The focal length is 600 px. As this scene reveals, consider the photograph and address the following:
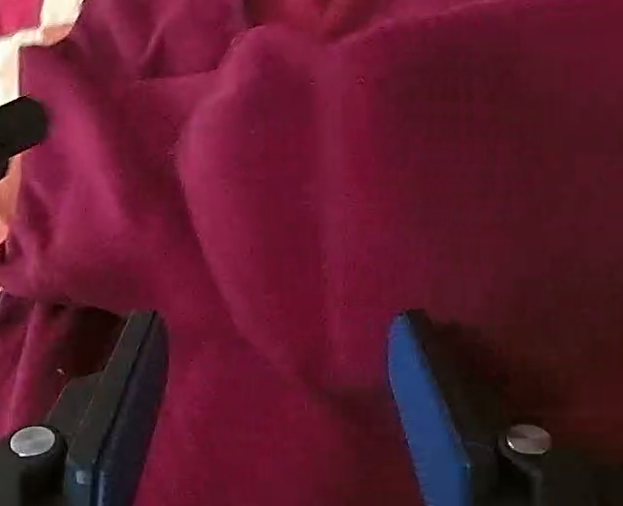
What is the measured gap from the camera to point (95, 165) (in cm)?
26.6

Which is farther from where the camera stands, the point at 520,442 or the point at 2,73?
the point at 2,73

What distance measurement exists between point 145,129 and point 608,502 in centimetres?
25.3

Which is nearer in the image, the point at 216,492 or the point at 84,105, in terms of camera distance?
the point at 216,492

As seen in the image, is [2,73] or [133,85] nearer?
[133,85]

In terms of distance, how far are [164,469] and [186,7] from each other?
0.220 meters

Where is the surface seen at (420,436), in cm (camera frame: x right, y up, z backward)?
(1.9, -3.2, -9.8)

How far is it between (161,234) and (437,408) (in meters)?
0.169

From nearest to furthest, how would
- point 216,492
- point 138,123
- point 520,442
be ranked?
point 520,442 < point 216,492 < point 138,123

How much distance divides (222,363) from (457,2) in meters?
0.156

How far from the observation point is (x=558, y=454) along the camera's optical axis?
77 millimetres

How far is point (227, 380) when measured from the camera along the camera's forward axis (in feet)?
0.691

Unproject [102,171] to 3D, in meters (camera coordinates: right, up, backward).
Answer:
(-0.097, 0.036, -0.263)

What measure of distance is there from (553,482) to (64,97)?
0.297 metres

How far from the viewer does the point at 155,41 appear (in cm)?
29.2

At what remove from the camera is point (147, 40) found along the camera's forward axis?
11.68 inches

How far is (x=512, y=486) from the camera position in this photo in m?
0.077

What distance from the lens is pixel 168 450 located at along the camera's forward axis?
208 millimetres

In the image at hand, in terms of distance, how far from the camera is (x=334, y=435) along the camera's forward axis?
0.181 meters

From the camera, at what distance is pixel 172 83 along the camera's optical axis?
28.3 cm

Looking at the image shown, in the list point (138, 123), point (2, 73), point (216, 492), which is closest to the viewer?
point (216, 492)

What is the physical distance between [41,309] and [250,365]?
11.8 cm

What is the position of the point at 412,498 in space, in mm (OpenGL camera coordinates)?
(30, -72, -162)
